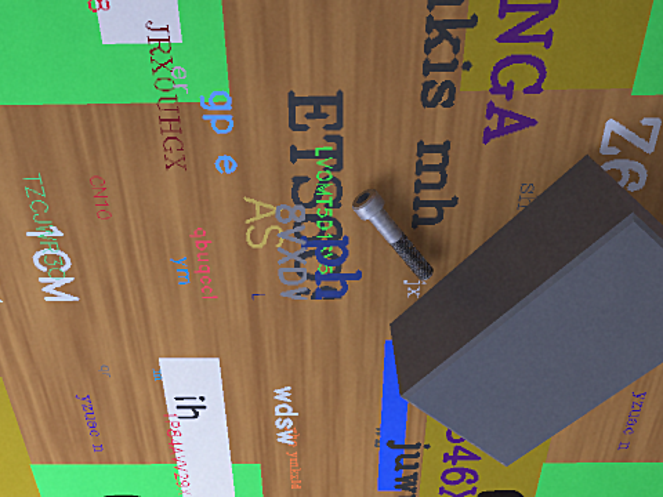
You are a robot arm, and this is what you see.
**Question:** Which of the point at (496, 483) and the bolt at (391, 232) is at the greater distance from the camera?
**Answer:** The point at (496, 483) is farther.

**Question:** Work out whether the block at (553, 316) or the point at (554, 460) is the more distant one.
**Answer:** The point at (554, 460) is more distant.

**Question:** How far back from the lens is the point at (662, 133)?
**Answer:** Somewhere near 21.2 cm.

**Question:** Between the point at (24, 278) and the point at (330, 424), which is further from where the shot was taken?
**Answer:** That's the point at (330, 424).

